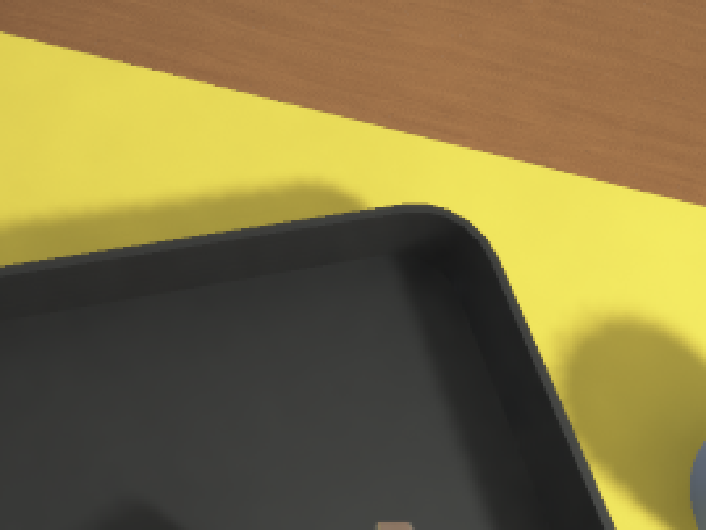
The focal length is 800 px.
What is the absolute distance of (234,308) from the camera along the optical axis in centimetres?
25.8

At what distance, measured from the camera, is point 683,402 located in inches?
11.11

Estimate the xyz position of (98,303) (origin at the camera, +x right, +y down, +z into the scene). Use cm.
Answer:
(-8.0, 1.2, 24.7)

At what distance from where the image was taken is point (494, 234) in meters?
0.297

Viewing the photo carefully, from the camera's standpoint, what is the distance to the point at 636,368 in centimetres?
28.4

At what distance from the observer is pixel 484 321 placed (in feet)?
0.866

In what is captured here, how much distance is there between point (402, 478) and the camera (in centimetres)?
24.5

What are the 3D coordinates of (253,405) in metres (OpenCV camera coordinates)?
(-0.031, 0.042, 0.245)

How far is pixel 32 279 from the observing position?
0.222 metres

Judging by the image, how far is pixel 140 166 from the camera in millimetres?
278

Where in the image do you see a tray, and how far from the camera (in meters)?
(158, 449), 0.233 meters
